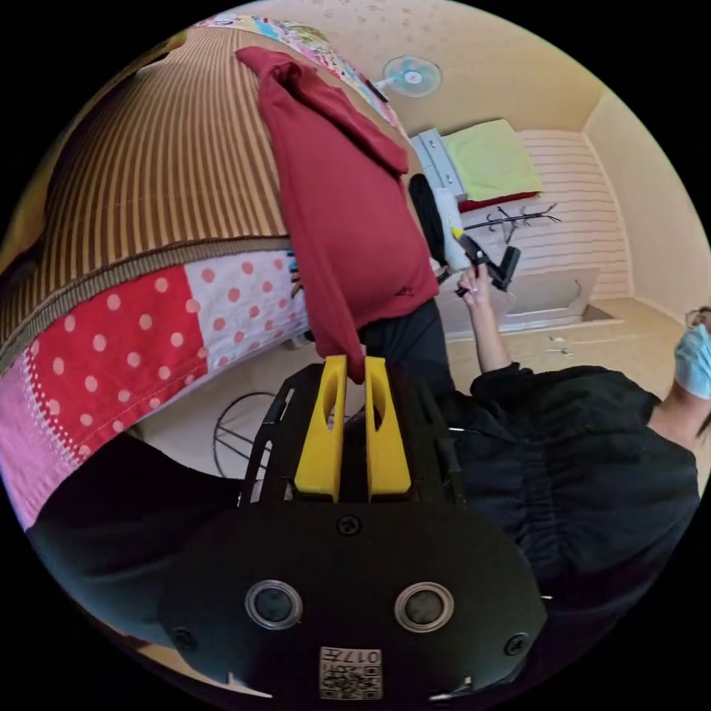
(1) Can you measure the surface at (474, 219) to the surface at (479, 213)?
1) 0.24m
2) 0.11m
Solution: 2) 0.11m
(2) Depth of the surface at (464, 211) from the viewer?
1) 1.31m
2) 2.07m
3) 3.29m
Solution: 2) 2.07m
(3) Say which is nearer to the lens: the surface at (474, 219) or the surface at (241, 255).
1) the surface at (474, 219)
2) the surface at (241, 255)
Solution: 2) the surface at (241, 255)
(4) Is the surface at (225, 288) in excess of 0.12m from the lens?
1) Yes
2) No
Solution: 1) Yes
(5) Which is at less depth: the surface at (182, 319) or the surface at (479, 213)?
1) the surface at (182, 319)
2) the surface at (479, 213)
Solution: 1) the surface at (182, 319)
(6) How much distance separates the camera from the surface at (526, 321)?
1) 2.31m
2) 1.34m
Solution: 1) 2.31m
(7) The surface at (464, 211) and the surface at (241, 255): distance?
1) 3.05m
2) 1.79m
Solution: 1) 3.05m
